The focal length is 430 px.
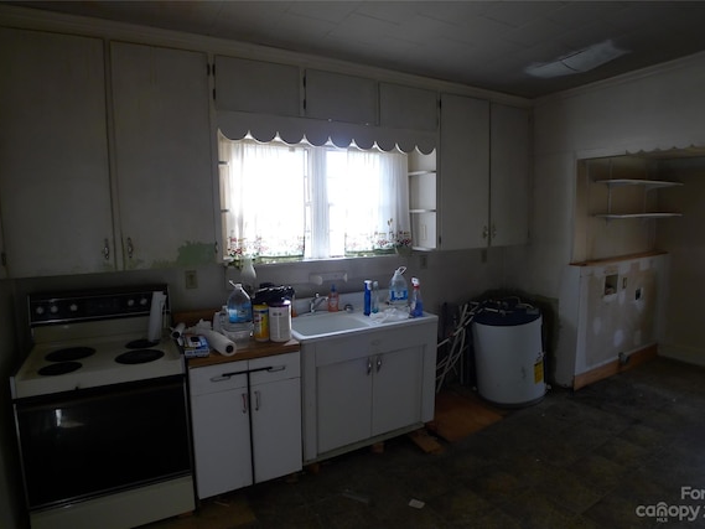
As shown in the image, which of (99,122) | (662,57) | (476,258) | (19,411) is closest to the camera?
(19,411)

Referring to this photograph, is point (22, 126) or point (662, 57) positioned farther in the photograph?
point (662, 57)

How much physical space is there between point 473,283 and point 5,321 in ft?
10.6

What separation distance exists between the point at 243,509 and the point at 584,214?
3.22 metres

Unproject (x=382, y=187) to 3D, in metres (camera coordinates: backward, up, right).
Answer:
(-3.14, 0.56, 0.22)

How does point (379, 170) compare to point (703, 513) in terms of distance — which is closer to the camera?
point (703, 513)

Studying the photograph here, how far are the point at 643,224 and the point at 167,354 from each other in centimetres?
437

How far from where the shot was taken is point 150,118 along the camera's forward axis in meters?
2.14

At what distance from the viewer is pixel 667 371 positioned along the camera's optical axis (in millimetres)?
3964

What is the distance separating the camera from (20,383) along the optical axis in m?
1.74

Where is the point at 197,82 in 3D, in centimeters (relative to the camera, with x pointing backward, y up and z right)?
(-222, 95, -81)

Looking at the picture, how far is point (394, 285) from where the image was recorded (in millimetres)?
3023

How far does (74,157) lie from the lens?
2012mm

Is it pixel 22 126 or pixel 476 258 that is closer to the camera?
pixel 22 126

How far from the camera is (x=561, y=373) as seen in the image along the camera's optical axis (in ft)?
11.7

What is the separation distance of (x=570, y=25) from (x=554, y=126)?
4.53ft

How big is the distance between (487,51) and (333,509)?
2.67m

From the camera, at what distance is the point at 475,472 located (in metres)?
2.50

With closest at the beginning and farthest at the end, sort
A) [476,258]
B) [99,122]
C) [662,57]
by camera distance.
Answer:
[99,122], [662,57], [476,258]

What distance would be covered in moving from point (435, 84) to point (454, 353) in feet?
6.83

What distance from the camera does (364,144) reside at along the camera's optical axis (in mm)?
2702

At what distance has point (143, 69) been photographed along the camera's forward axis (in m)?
2.10

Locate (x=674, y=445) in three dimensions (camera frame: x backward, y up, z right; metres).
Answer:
(-2.75, -1.15, 2.05)
